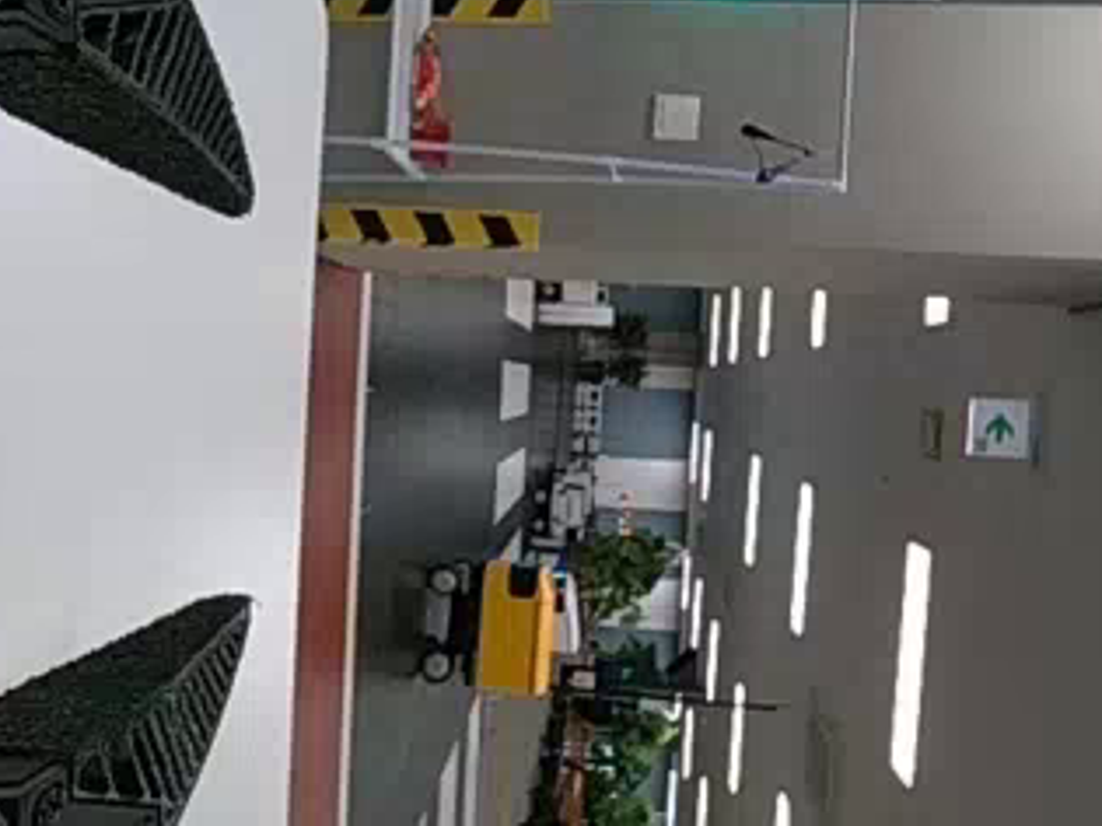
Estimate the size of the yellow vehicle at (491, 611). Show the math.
Actual span: about 73.2 cm
Endpoints: (485, 689), (496, 560)
Span in the image = sqrt((496 - 485)^2 + (689 - 560)^2) = 129 px
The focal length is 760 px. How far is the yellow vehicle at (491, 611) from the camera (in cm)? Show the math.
Depth = focal length * actual span / span in the image = 760 * 73.2 / 129 = 431.3 cm
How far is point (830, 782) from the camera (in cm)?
535.1
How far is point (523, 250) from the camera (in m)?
2.20
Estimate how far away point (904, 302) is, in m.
4.46
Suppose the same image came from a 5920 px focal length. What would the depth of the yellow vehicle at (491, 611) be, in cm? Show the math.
Depth = focal length * actual span / span in the image = 5920 * 73.2 / 129 = 3359.3 cm
